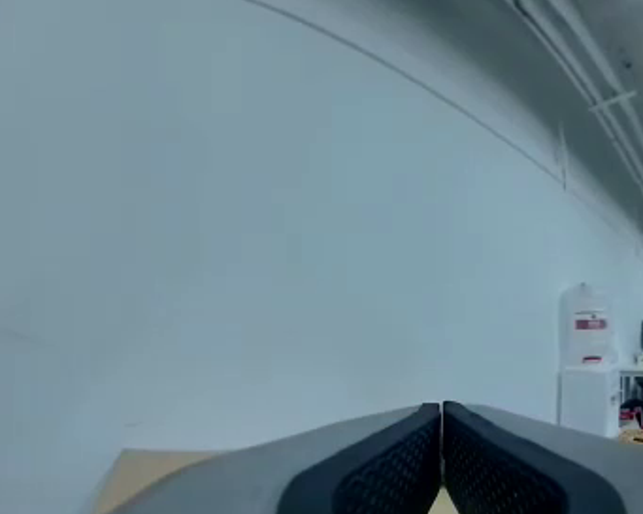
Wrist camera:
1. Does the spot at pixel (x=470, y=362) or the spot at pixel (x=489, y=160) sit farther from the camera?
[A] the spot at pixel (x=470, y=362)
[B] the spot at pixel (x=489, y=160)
B
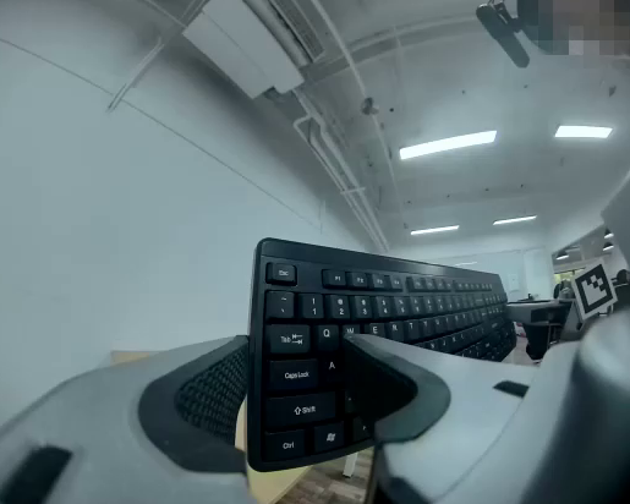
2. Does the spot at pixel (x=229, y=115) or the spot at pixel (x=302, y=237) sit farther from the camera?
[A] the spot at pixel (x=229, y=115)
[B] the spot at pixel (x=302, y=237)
B
